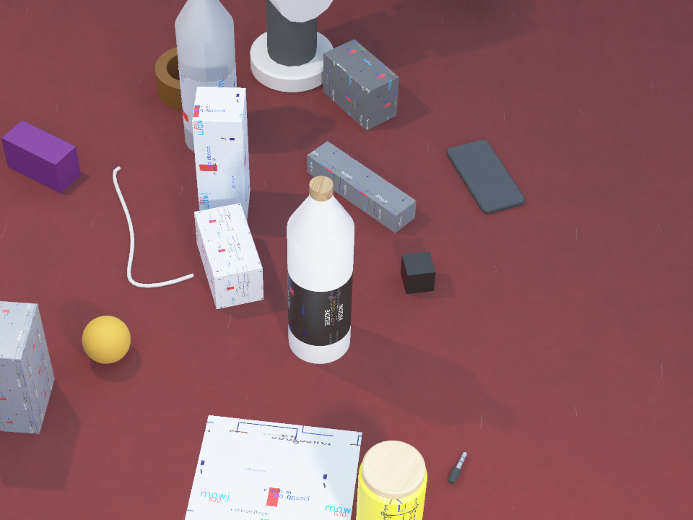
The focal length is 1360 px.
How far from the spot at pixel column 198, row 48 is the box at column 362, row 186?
roughly 0.33 m
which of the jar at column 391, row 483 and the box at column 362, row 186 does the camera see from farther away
the box
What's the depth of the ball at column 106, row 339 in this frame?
roughly 1.85 m
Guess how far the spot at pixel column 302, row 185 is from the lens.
roughly 2.14 m
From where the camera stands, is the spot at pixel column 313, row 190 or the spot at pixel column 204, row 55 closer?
the spot at pixel column 313, row 190
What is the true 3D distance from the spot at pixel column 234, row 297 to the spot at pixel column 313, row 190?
roughly 0.32 m
